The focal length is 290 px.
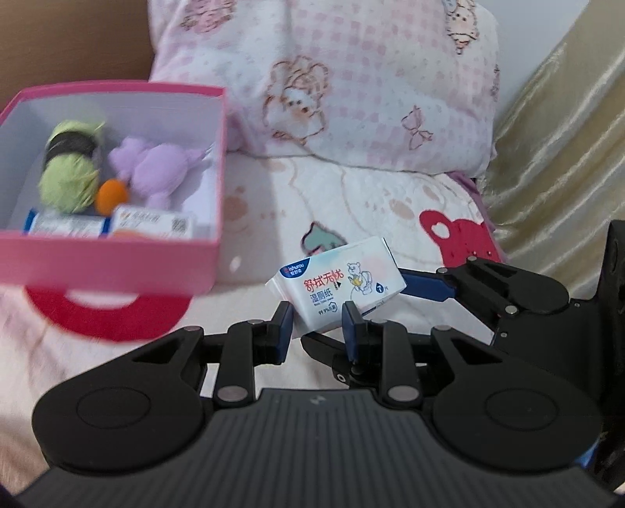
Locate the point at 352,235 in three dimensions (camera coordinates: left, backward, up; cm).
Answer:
(-4.9, -38.9, 1.0)

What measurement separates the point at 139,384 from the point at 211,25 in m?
0.398

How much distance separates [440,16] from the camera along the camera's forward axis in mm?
356

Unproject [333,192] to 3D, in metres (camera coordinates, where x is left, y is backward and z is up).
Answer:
(-0.025, -0.418, 0.073)

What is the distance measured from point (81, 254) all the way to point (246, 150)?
0.271m

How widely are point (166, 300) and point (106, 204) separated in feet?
0.398

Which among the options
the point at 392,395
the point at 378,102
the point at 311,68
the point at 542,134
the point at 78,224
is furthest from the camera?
the point at 542,134

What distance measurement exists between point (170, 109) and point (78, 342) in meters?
0.271

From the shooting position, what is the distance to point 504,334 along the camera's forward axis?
0.163 meters

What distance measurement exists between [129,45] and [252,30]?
0.619 ft

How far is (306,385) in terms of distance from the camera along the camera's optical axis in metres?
0.258

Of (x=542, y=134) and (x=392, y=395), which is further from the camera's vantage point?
(x=542, y=134)

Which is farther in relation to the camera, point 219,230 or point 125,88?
point 125,88

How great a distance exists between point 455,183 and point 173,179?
0.512 meters

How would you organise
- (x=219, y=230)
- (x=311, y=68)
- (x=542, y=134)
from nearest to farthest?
(x=219, y=230)
(x=311, y=68)
(x=542, y=134)

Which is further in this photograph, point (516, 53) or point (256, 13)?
point (516, 53)

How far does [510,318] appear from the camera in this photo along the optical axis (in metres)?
0.168

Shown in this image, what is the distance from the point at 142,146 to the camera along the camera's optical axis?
0.295m

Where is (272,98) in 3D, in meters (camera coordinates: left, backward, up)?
(0.057, -0.348, 0.190)

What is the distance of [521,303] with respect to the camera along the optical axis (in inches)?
6.62

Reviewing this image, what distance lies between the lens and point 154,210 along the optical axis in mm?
261

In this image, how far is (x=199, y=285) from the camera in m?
0.247

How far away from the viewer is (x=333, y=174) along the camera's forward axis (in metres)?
0.436
